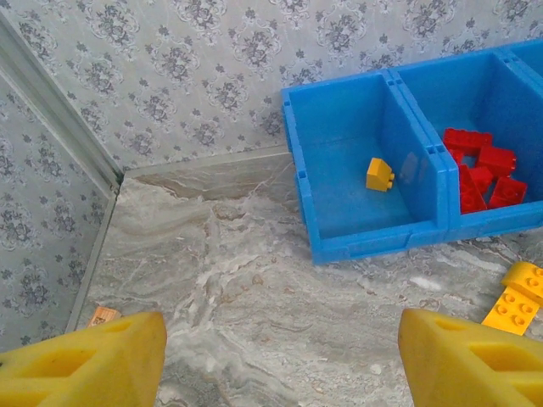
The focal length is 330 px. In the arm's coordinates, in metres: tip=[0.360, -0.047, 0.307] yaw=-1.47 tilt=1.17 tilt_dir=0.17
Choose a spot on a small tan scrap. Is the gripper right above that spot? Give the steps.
Small tan scrap: pixel (103, 315)
Where the gripper would land: below the image
Gap right in the image ≈ -0.261 m
Gap up in the image ≈ 0.126 m
Image right, in the arm's axes = (cos(yaw), sin(yaw)) = (cos(-1.47), sin(-1.47)) = (0.101, -0.995)
Image up, in the arm's axes = (-sin(yaw), cos(yaw)) = (0.995, 0.101)
Move = gap right × image right + gap up × image up = -0.261 × (0.101, -0.995) + 0.126 × (0.995, 0.101) = (0.099, 0.272) m
Goal = tip + move = (0.360, -0.047) + (0.099, 0.272) = (0.459, 0.225) m
Length of the move = √(0.099² + 0.272²) = 0.289 m
Lined up (within 0.02 m)? 0.289 ≥ 0.02, so no
